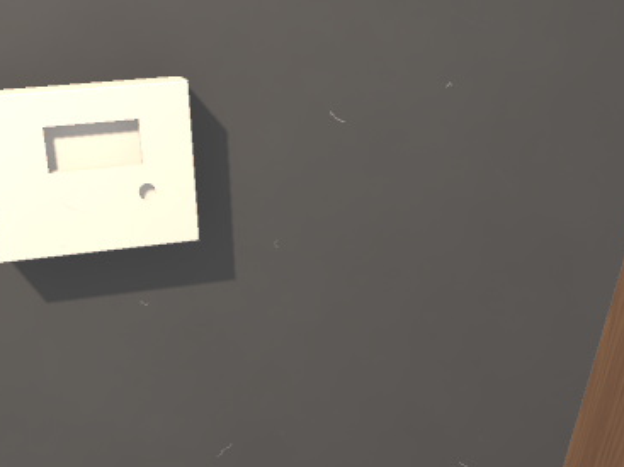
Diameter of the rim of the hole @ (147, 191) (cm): 0.8
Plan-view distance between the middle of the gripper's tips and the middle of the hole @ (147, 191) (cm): 2.3
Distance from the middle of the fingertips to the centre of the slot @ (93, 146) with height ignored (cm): 1.6
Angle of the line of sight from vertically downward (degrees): 24
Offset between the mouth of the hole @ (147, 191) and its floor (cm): 0.3
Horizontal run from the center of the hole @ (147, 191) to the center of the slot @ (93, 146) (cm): 3.2
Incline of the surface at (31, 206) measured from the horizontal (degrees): 0
